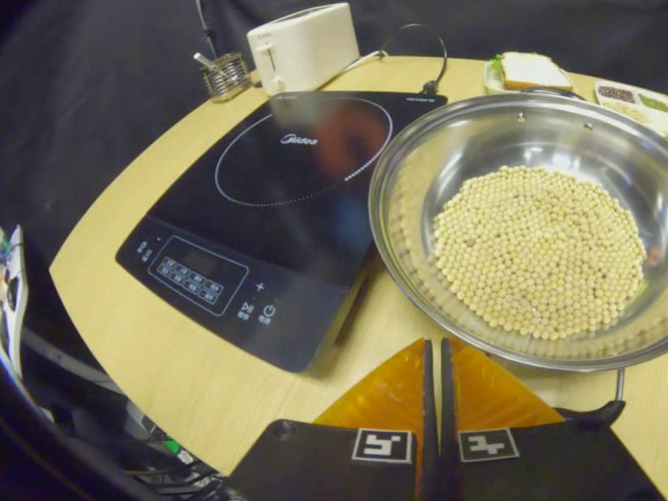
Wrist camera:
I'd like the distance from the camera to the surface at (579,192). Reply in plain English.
The surface at (579,192) sits about 21.9 cm away.
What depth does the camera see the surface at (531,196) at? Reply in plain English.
It's roughly 23.3 cm from the lens.
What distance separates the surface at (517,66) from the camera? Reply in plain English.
The camera is 37.6 cm from the surface at (517,66).
